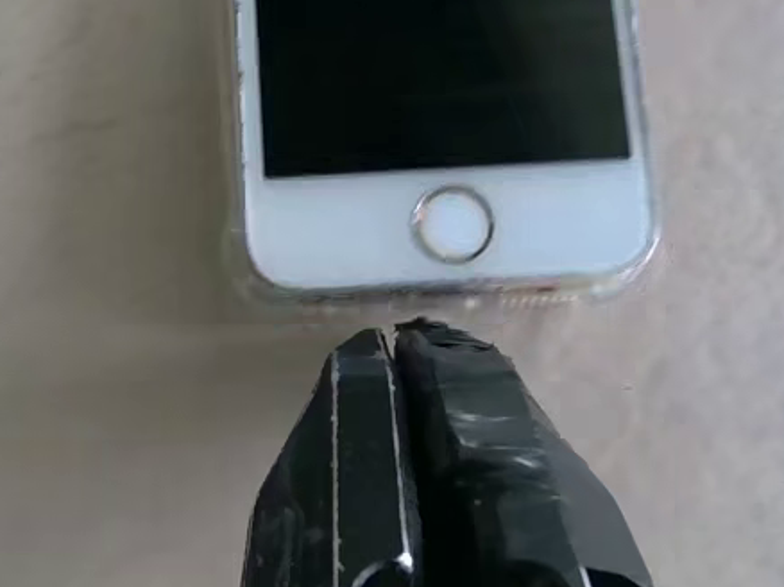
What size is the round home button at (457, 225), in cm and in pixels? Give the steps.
Real size ≈ 1.1 cm
Opposite edges: (412, 225), (493, 225)
Size in pixels = 493 − 412 = 81 px
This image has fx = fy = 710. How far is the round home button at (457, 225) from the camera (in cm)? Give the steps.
Depth = focal length × real size / size in pixels = 710 × 1.1 / 81 = 9.6 cm
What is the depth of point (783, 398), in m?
0.109
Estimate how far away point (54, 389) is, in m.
0.104
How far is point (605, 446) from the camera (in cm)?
10.7
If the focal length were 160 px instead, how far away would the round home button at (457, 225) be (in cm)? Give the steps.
Depth = focal length × real size / size in pixels = 160 × 1.1 / 81 = 2.2 cm
